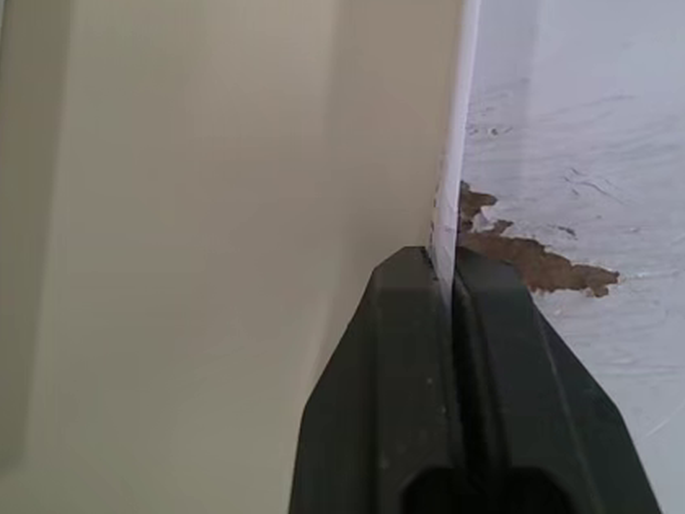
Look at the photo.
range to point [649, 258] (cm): 10.5
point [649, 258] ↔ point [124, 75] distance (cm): 9.2
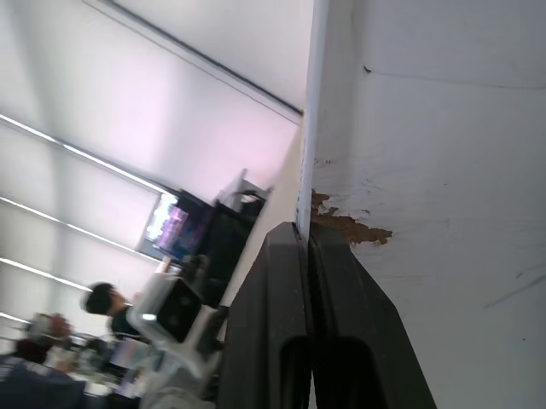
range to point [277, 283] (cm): 6.6
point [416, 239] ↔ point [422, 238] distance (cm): 0.2
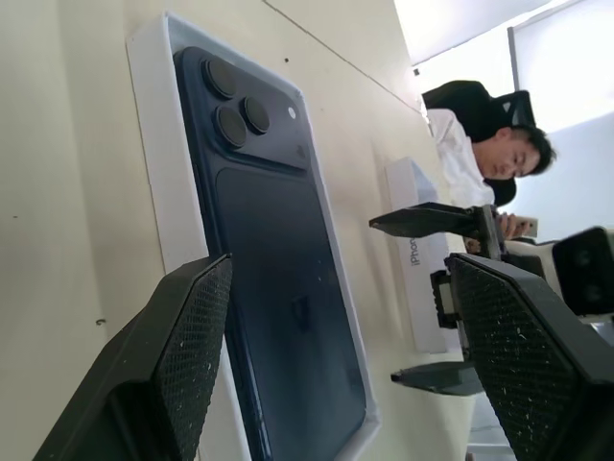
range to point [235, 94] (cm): 16.2
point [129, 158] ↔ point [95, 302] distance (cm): 5.1
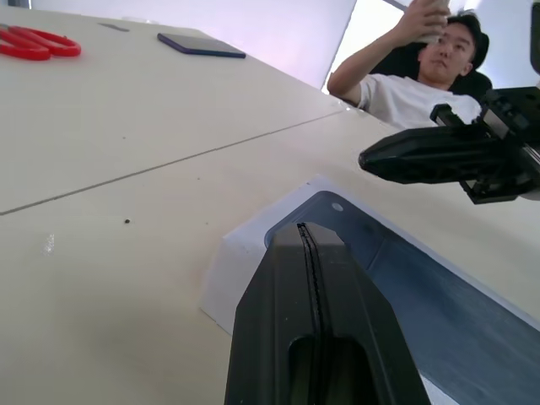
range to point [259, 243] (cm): 13.8
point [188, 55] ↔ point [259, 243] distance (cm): 50.6
